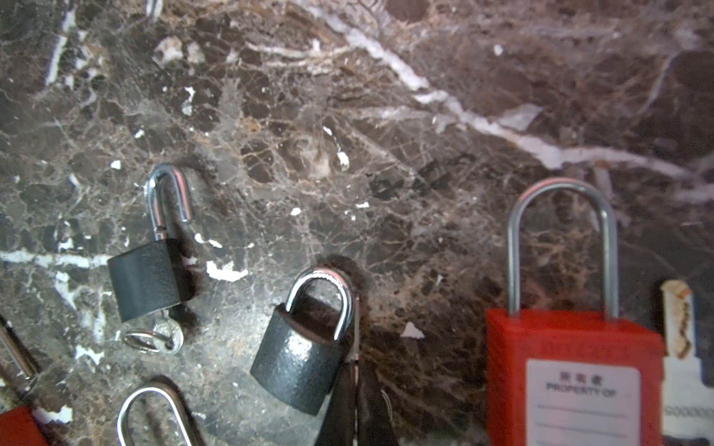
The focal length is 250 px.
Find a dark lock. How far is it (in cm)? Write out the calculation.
Position in the image: (298, 359)
Endpoints: (270, 320), (346, 352)
Size in the image = sqrt((346 - 270)^2 + (352 - 320)^2) = 82 px
Actual size: about 3.2 cm
Depth = focal length * actual size / size in the image = 250 * 3.2 / 82 = 9.8 cm
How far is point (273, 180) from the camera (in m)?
0.110
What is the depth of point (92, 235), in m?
0.131
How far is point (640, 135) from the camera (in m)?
0.083
